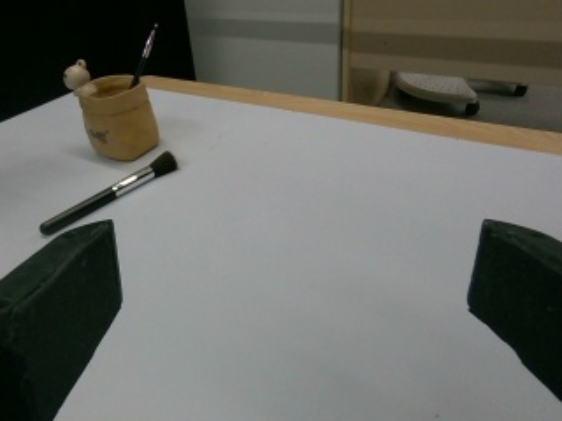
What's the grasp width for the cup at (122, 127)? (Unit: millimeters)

approximately 75 mm

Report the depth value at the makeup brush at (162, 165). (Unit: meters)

approximately 0.398 m

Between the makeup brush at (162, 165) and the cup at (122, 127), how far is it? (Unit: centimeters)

approximately 6.6 cm

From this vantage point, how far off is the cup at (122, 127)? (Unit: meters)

approximately 0.411 m

